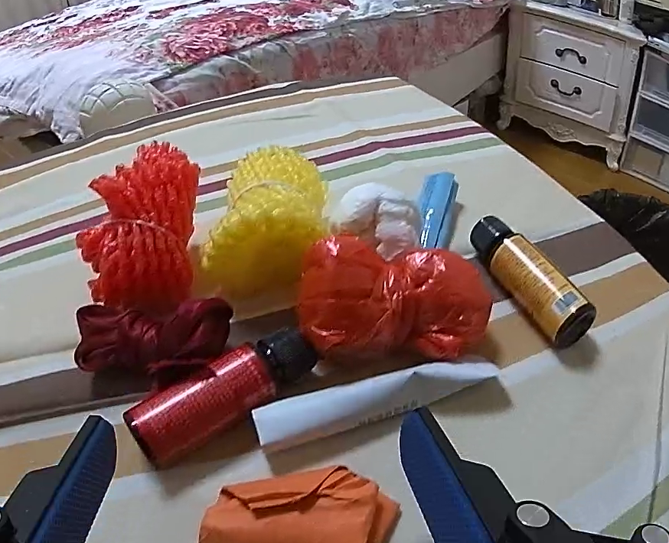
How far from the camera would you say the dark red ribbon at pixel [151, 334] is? 16.8 cm
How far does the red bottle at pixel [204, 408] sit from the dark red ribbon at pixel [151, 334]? 4.1 cm
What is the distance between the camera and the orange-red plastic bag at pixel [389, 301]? 16.7 cm
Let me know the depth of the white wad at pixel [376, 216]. 20.4 cm
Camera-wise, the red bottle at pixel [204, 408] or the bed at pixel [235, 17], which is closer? The red bottle
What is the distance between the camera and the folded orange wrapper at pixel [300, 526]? 12.2 cm
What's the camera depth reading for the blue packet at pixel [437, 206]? 23.9 cm
